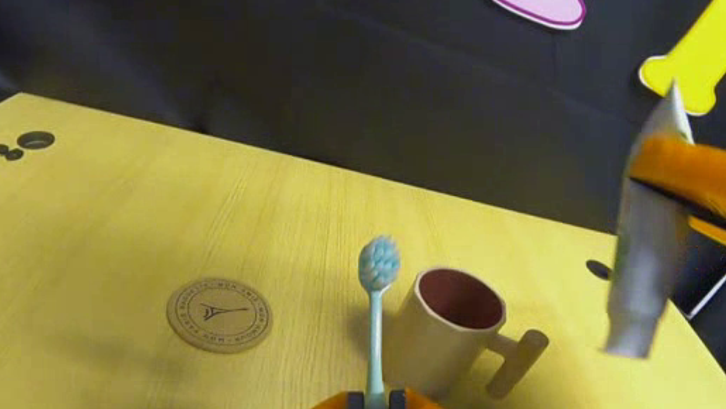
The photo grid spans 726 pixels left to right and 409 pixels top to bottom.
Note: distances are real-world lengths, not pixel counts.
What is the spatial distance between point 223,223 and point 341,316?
179 millimetres

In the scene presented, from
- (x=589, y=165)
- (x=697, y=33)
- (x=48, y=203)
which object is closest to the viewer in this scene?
(x=48, y=203)

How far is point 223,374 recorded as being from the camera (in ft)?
1.024

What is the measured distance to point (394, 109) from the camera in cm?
59.8

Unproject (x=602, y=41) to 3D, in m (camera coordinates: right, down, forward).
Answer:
(0.325, -0.253, 0.517)

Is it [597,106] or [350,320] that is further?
[597,106]

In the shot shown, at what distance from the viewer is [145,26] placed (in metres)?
0.501

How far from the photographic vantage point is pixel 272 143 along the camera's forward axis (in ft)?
2.100

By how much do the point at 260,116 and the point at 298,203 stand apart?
158 millimetres

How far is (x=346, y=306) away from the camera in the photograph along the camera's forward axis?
425 millimetres

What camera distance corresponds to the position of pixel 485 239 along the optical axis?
62.2cm

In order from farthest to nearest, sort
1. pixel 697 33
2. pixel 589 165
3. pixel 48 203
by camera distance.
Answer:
pixel 589 165, pixel 697 33, pixel 48 203

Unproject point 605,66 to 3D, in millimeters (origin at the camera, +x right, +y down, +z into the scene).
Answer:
(340, -220, 542)

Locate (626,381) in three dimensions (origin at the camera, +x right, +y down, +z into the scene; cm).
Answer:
(29.9, 23.2, 41.6)

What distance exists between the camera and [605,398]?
15.16 inches

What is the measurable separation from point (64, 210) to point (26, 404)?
25.4 cm

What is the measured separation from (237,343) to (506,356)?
0.217 metres

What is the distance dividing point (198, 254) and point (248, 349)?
0.134 meters

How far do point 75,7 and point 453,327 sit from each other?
2.056ft

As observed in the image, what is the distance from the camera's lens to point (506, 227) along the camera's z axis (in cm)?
67.6

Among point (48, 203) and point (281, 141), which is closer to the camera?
point (48, 203)

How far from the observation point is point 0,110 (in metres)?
0.521
